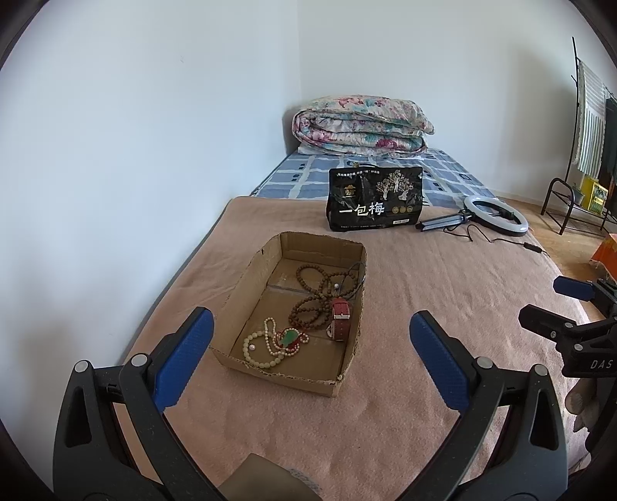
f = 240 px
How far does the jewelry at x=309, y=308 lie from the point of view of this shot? 35.5 centimeters.
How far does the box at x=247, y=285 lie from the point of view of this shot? 35.5 centimeters.
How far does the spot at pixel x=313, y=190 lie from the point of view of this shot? 77.6 centimeters.
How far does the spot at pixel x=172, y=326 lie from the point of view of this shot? 33.3 centimeters.
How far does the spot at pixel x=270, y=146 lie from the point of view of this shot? 96.3 centimeters.
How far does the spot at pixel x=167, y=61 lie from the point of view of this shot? 30.6 centimeters.
